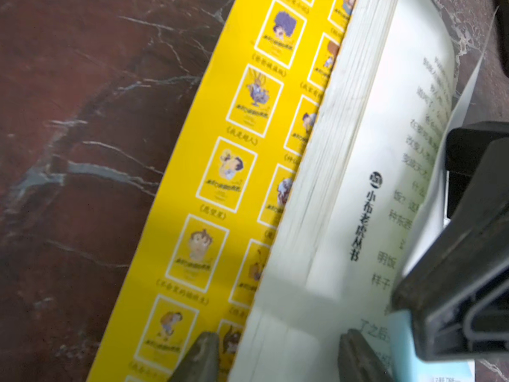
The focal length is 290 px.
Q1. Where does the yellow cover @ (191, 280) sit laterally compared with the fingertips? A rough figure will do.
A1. Left: 3 cm

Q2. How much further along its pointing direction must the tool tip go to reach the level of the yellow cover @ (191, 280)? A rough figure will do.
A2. 1 cm

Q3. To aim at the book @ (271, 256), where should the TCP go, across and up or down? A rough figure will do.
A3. Left: 0 cm; up: 2 cm

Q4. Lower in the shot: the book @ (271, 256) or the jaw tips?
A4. The jaw tips

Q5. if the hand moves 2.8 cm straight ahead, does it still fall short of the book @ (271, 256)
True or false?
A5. False

